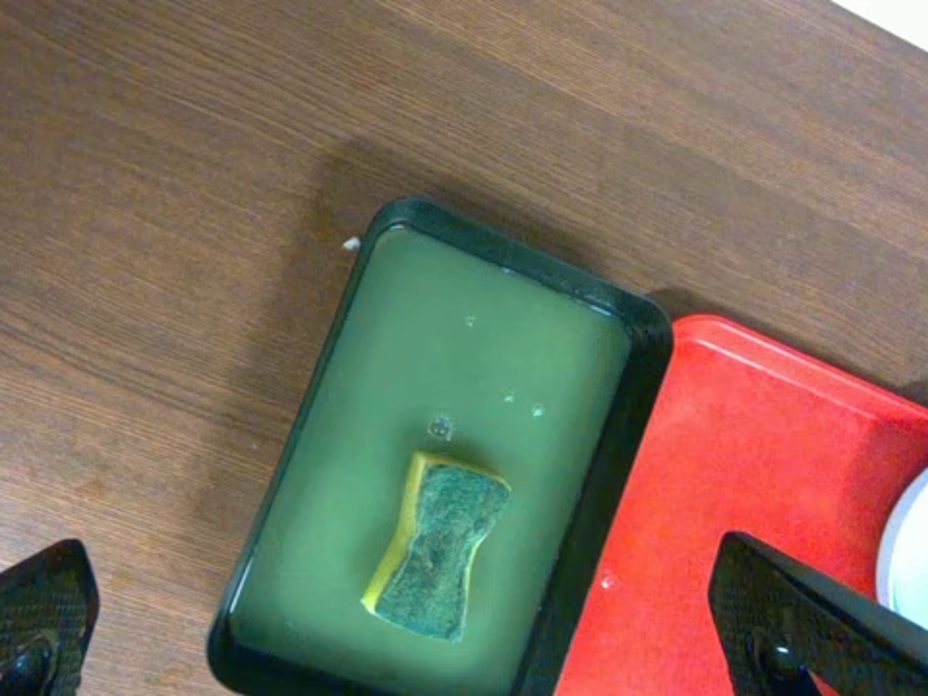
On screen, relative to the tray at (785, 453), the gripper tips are lower.
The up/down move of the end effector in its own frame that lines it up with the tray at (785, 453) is 17cm down.
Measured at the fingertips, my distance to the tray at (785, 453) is 41cm.
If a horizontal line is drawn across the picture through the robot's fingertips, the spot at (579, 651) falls below it.
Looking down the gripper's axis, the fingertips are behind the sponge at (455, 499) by 20cm.
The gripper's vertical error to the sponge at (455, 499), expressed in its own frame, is 15cm down.
